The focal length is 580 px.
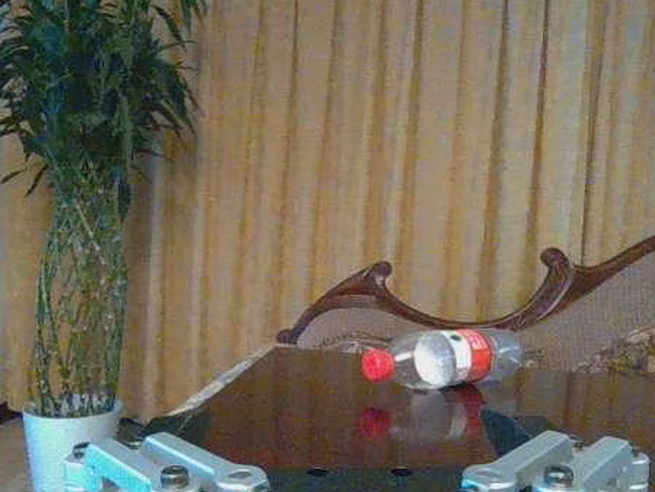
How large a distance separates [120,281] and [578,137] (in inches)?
72.47

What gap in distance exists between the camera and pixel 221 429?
1.507 ft

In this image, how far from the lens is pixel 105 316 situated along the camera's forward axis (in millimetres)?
1984

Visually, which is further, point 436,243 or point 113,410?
point 436,243

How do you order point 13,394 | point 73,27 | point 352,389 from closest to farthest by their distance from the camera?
point 352,389 → point 73,27 → point 13,394

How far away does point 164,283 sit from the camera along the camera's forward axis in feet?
8.50

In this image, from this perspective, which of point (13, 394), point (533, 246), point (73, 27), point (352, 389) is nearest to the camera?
point (352, 389)

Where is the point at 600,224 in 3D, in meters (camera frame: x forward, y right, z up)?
(2.380, 1.121, 0.088)

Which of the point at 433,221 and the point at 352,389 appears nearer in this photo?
the point at 352,389

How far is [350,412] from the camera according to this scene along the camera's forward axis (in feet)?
1.72

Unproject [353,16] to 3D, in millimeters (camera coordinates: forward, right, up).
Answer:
(2499, 111, 968)

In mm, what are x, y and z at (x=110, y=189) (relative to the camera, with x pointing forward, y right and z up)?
(2001, -756, 197)

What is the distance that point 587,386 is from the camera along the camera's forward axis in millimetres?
650

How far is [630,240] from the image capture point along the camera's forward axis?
236.5 cm

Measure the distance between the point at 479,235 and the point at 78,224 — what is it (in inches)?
61.04

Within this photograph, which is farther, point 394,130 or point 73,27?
point 394,130

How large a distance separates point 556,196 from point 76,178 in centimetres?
181.2

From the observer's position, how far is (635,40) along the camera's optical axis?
236.6 cm

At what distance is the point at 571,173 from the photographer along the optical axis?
91.59 inches

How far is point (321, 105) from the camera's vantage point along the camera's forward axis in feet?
8.27

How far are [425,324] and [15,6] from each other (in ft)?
5.93

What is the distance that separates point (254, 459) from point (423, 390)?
25.8cm

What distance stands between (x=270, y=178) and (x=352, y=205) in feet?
1.26
